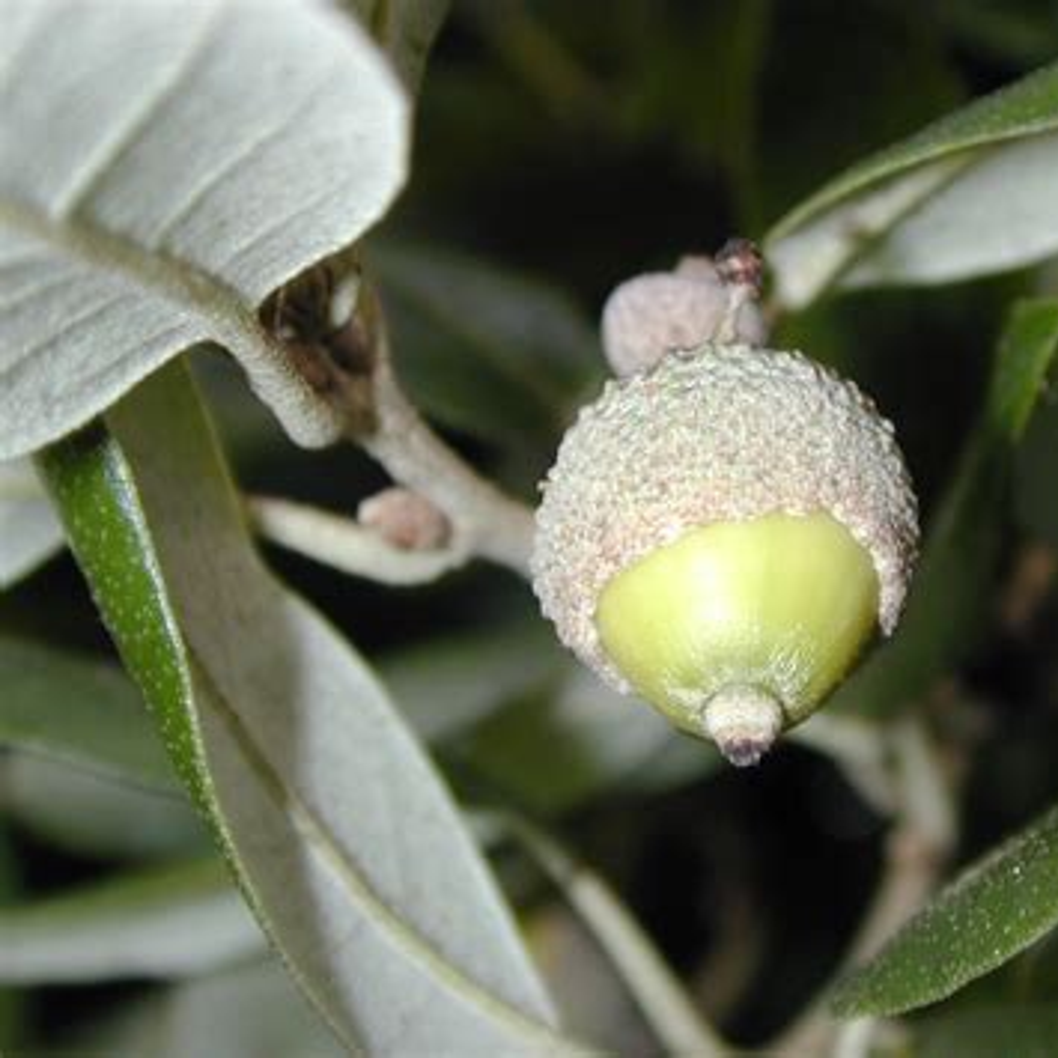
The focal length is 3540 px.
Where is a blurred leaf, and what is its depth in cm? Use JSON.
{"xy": [967, 523], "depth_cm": 13.9}
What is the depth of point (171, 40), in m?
0.10
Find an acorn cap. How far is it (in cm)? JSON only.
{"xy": [716, 475], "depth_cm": 11.4}
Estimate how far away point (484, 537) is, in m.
0.13
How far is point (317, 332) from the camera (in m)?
0.12
